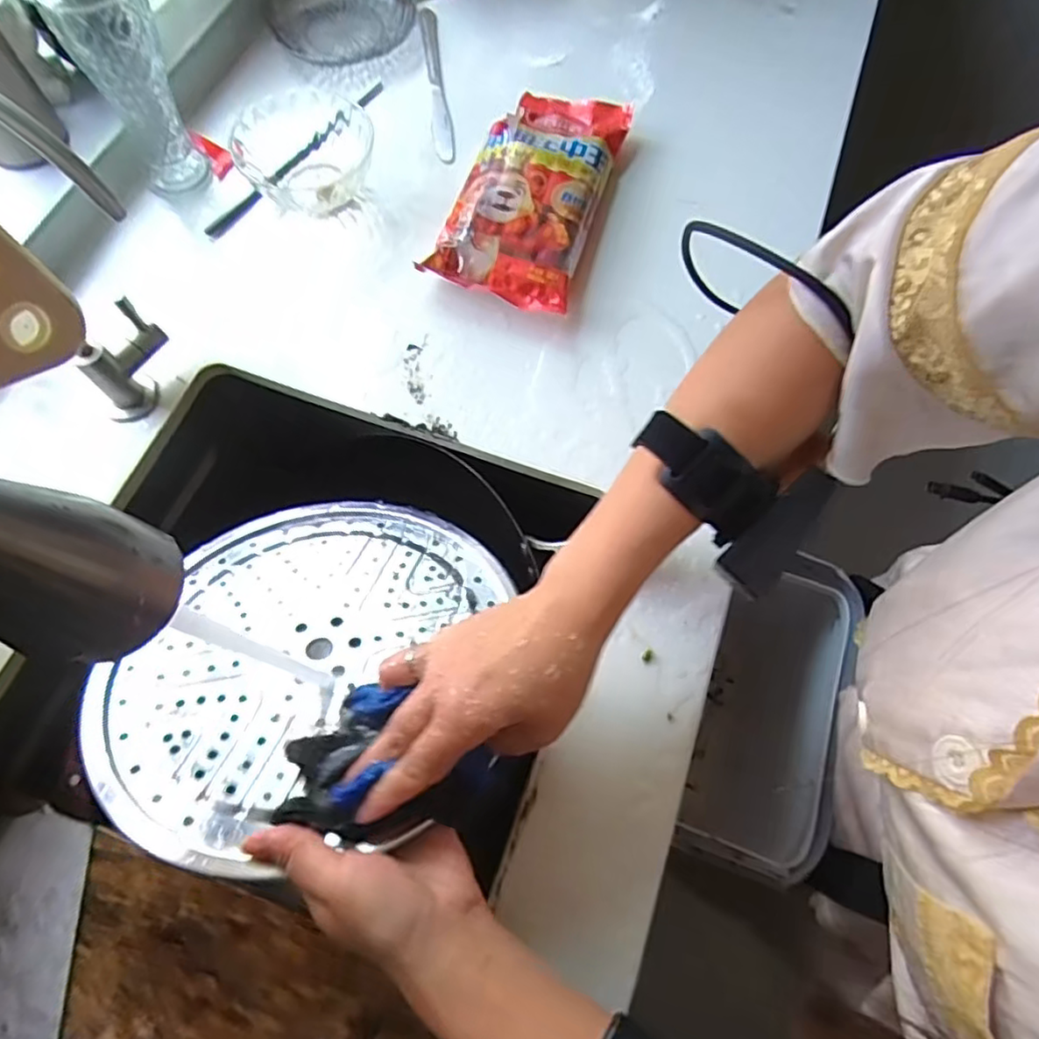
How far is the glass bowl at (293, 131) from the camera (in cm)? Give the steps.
Edge pixels: (230, 150), (372, 150)
True size ≈ 12.4 cm
Apparent size = 372 - 230 = 142 px
Focal length ≈ 640 px
Distance = focal length · true size / apparent size = 640 · 12.4 / 142 = 55.9 cm
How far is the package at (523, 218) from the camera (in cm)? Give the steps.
Edge pixels: (595, 100), (522, 310)
True size ≈ 19.5 cm
Apparent size = √((595 - 522)² + (310 - 100)²) = 222 px
Distance = focal length · true size / apparent size = 640 · 19.5 / 222 = 56.2 cm
